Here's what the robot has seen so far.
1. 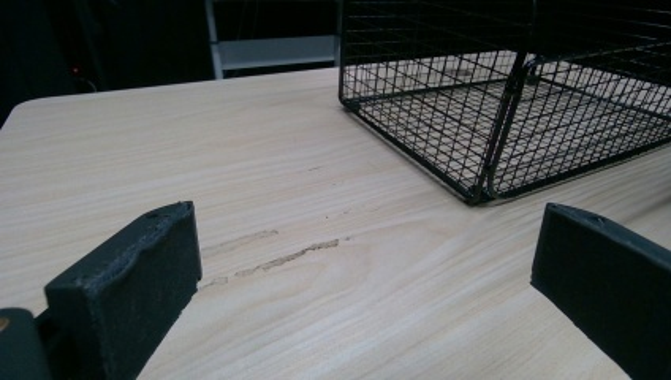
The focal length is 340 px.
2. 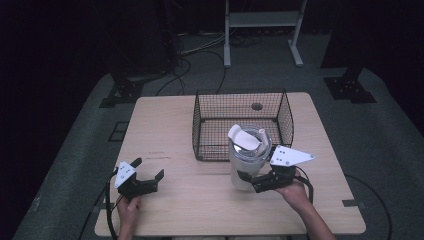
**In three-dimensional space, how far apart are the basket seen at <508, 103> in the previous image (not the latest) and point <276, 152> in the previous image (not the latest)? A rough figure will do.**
Approximately 19 cm

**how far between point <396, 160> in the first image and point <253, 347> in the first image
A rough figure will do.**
Approximately 19 cm

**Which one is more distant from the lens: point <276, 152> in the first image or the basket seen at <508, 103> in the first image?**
Point <276, 152> in the first image

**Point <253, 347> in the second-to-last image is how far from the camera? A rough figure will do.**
Approximately 15 cm

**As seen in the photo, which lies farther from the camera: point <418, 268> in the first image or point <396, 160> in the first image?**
Point <396, 160> in the first image

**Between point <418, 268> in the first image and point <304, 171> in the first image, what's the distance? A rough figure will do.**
Approximately 12 cm

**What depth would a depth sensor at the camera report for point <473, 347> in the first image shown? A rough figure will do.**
Approximately 16 cm

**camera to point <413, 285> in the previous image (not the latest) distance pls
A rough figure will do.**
Approximately 18 cm

